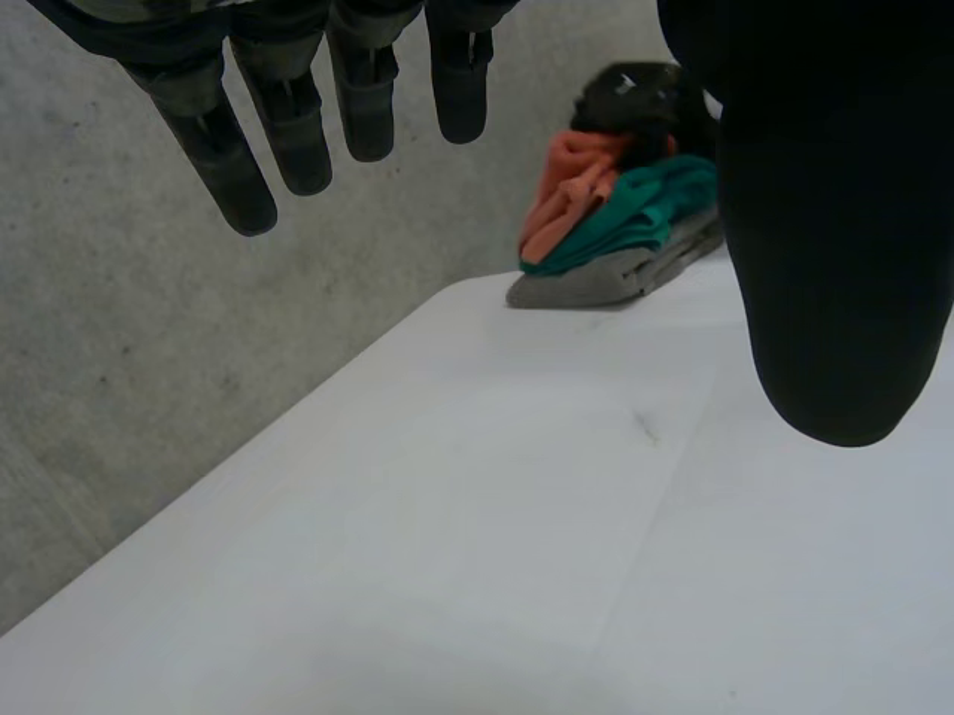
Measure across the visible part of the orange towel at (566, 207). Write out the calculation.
Real span ≈ 13.7 cm
Edge pixels: (552, 249), (594, 132)
Span in pixels = sqrt((594 - 552)^2 + (249 - 132)^2) = 124 px
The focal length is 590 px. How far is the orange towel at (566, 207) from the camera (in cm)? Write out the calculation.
Distance = focal length * real span / span in pixels = 590 * 13.7 / 124 = 65.2 cm
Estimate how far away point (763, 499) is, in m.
0.332
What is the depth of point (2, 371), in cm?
54.4
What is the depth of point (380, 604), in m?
0.373
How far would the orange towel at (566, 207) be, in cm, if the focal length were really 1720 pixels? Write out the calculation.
Distance = focal length * real span / span in pixels = 1720 * 13.7 / 124 = 190.0 cm
